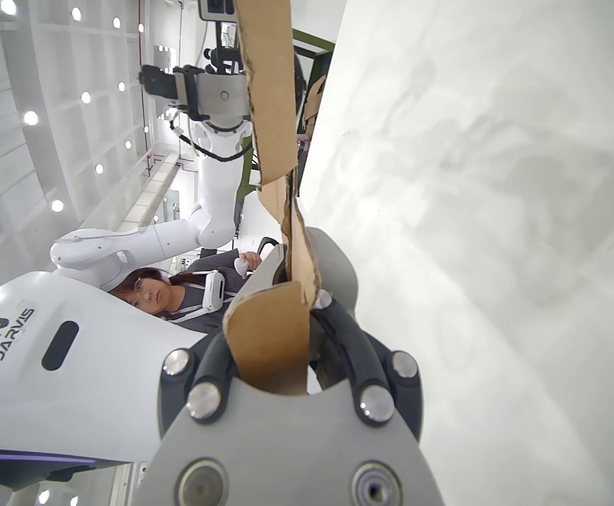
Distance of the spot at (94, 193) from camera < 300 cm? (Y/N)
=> N
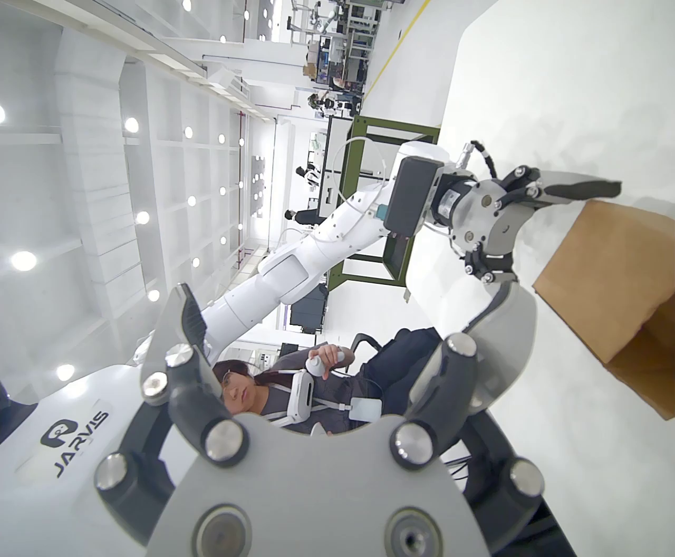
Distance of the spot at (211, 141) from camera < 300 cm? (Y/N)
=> N
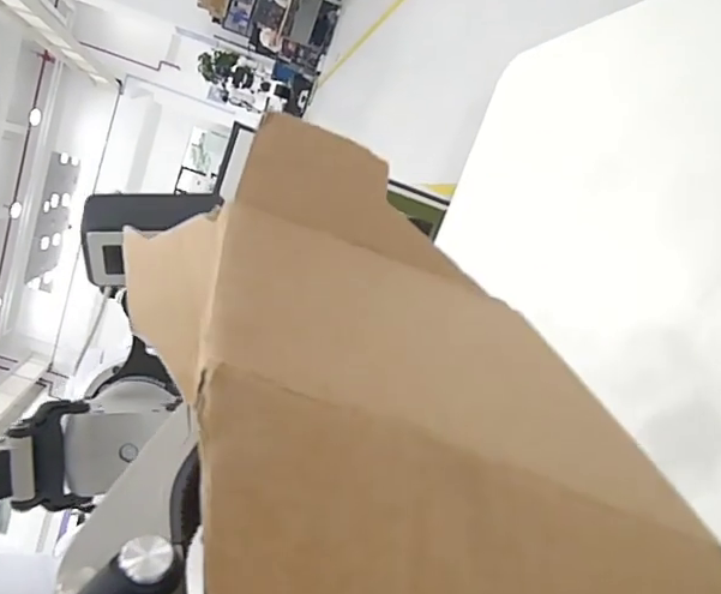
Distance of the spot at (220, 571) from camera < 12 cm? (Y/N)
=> Y
